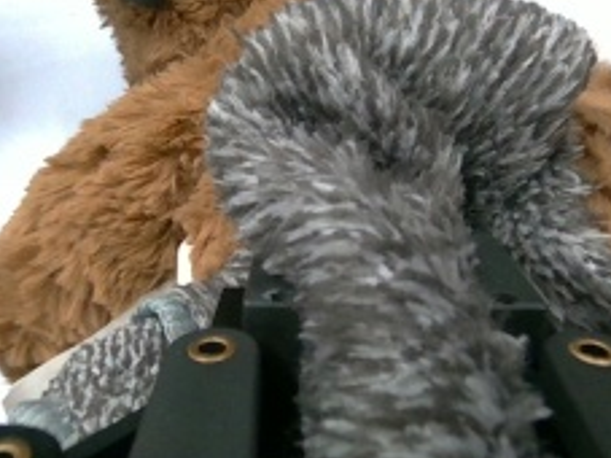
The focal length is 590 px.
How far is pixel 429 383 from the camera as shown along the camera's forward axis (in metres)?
0.063

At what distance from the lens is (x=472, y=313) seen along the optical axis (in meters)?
0.071

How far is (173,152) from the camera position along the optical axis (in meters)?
0.158

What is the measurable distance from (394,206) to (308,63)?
26mm

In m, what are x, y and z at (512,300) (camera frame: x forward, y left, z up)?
(0.082, -0.029, -0.010)

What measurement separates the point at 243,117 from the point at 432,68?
30 mm

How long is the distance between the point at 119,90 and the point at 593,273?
29.8 centimetres

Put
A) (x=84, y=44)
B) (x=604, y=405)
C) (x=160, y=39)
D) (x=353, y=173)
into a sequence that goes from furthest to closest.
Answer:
(x=84, y=44) > (x=160, y=39) > (x=353, y=173) > (x=604, y=405)

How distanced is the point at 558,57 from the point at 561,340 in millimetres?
49

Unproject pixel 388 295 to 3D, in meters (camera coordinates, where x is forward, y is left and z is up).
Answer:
(0.071, -0.010, -0.008)

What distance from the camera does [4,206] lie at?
288 millimetres

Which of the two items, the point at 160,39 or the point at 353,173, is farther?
the point at 160,39

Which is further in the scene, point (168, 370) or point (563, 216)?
point (563, 216)

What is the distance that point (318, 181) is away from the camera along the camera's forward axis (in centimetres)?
8.3

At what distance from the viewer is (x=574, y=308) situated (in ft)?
0.310

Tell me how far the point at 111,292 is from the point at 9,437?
74 millimetres

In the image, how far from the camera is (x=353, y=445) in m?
0.061

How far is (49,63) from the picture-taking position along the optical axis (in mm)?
362

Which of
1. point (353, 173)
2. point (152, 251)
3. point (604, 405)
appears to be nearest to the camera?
point (604, 405)

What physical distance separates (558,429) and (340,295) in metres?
0.029

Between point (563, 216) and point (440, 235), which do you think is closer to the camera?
point (440, 235)

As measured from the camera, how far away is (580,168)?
10.6 cm

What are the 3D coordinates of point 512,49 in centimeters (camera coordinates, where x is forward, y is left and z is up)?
(9.4, -3.4, 2.9)
